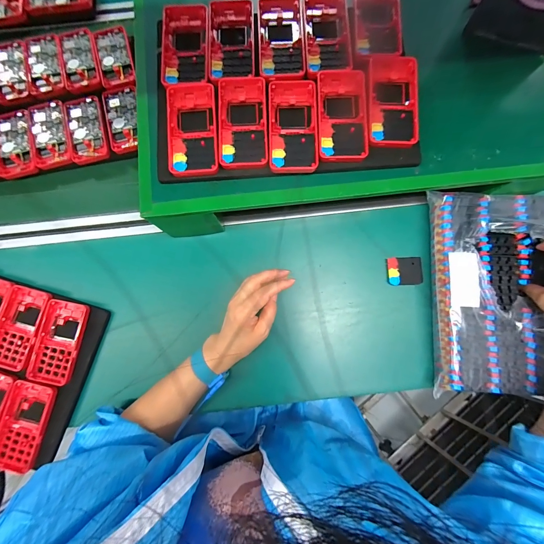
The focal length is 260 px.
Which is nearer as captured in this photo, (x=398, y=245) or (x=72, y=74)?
(x=398, y=245)

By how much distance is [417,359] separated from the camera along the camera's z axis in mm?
420

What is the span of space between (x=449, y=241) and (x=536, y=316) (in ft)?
0.527

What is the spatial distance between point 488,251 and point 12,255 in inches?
31.19

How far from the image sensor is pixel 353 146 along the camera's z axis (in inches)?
13.36

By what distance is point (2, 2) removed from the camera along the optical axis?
1.738 ft

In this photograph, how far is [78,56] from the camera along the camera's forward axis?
50.3 centimetres

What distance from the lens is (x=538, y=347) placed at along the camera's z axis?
1.226 ft

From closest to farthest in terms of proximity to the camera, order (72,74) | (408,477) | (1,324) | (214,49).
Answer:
(214,49) < (1,324) < (72,74) < (408,477)

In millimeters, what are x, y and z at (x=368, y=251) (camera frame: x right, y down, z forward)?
(164, -36, 445)

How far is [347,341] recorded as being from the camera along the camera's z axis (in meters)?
0.427

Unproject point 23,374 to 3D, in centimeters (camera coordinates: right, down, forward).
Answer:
(-38.4, 15.9, 40.6)

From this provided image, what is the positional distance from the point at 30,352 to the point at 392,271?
1.924ft

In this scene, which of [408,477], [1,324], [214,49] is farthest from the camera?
[408,477]

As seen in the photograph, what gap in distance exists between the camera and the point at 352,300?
0.430 meters

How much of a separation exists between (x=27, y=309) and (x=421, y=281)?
63.6 centimetres

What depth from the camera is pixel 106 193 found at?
518mm

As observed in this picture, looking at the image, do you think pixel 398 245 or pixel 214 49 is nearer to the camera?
pixel 214 49

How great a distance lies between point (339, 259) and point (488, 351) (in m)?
0.249

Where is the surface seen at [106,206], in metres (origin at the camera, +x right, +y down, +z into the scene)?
(-0.341, -0.134, 0.541)

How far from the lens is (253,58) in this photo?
36.0 cm

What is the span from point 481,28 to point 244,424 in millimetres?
700
